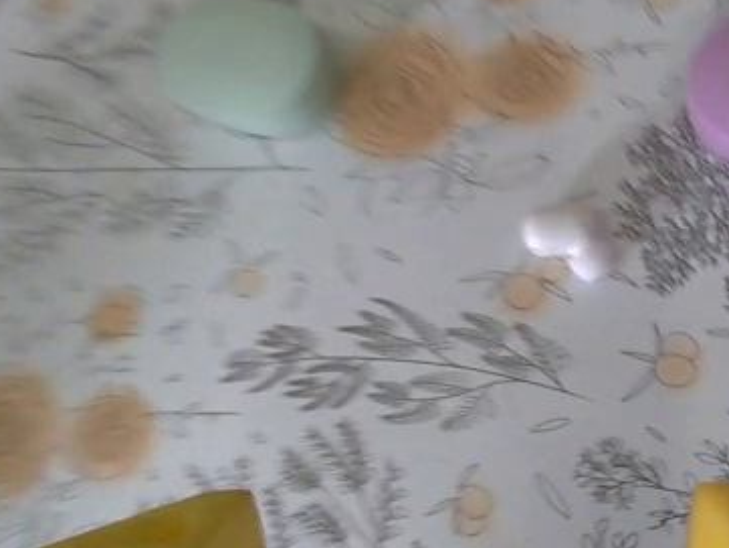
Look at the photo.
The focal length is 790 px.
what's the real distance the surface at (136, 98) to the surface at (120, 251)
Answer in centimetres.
5.7 cm
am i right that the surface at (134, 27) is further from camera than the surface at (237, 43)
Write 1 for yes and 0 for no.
1
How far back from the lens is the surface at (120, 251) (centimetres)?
28.0 cm
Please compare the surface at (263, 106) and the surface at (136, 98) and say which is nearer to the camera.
the surface at (263, 106)
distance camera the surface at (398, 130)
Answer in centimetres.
25.3 cm
